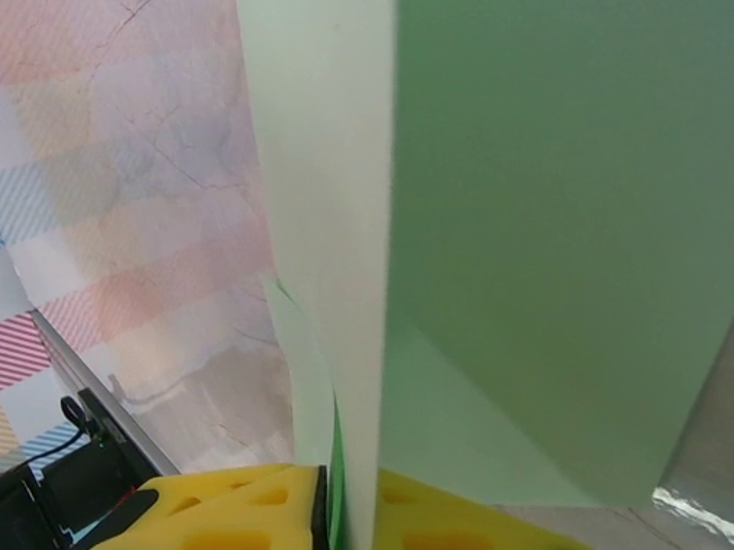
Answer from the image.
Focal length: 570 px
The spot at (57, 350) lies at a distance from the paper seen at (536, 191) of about 25.3 inches.
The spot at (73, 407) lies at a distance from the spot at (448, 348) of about 20.7 inches.
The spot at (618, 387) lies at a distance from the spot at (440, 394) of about 1.2 inches.
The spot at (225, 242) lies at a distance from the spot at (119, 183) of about 3.2 inches.
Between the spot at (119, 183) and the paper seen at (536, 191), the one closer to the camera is the paper seen at (536, 191).
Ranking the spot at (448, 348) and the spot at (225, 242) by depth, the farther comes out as the spot at (225, 242).
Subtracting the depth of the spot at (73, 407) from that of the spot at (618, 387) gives -17.2 inches.
